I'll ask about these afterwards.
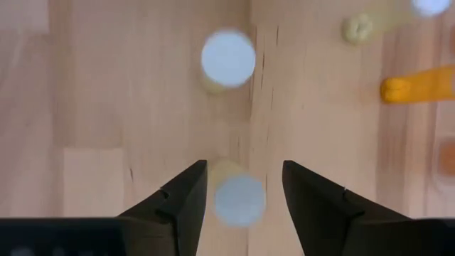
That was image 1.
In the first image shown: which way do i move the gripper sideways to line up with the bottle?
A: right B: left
A
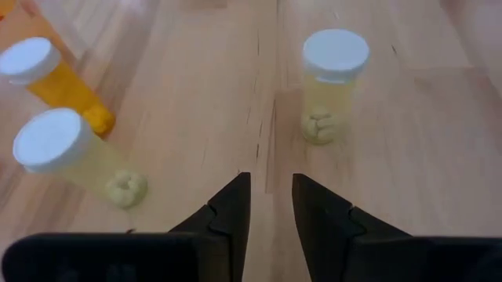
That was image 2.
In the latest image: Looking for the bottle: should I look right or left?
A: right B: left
A
